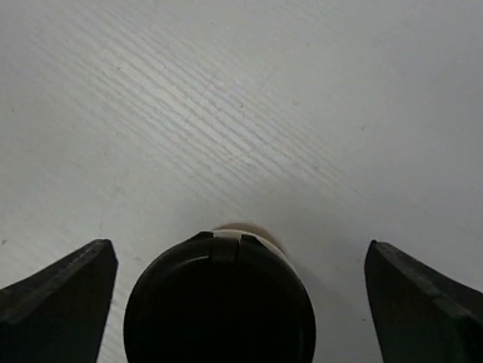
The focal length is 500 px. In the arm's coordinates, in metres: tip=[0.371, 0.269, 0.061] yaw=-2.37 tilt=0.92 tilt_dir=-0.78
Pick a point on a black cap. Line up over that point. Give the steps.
Black cap: pixel (220, 328)
Spot straight below the gripper: (237, 251)
Gap right in the image ≈ -0.002 m
Gap up in the image ≈ -0.013 m
Image right, in the arm's axes = (cos(yaw), sin(yaw)) = (cos(-2.37), sin(-2.37)) = (-0.717, -0.697)
Image up, in the arm's axes = (-sin(yaw), cos(yaw)) = (0.697, -0.717)
Move = gap right × image right + gap up × image up = -0.002 × (-0.717, -0.697) + (-0.013) × (0.697, -0.717) = (-0.008, 0.011) m
New position = tip + move = (0.371, 0.269) + (-0.008, 0.011) = (0.363, 0.280) m
Distance to move = √((-0.008)² + 0.011²) = 0.014 m
Already lined up (within 0.02 m)? 0.014 < 0.02, so yes
